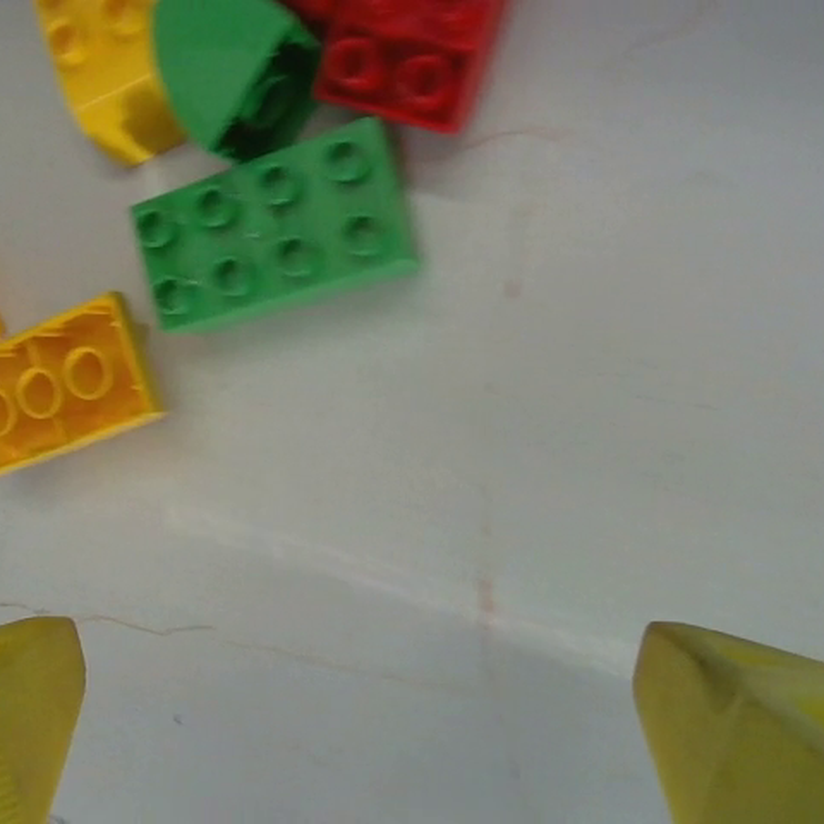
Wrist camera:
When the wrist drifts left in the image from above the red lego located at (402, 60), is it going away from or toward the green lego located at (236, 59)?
toward
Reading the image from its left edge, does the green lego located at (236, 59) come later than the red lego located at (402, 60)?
no
